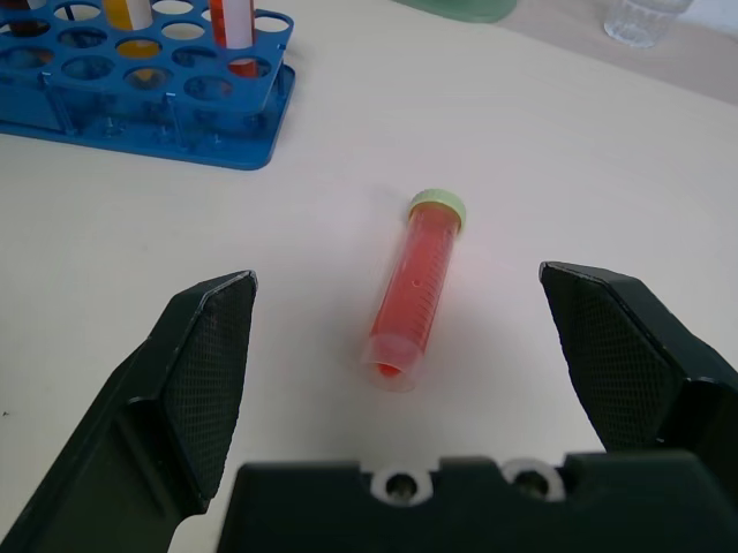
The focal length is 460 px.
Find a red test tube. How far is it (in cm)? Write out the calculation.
Location: (400, 331)
Opposite edges: (389, 281), (439, 297)
Apparent size = √((439 − 389)² + (297 − 281)²) = 52 px
Actual size ≈ 2.5 cm
Distance = focal length × actual size / apparent size = 460 × 2.5 / 52 = 22.1 cm
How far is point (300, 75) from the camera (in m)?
0.365
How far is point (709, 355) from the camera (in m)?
0.063
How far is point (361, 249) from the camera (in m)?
0.265
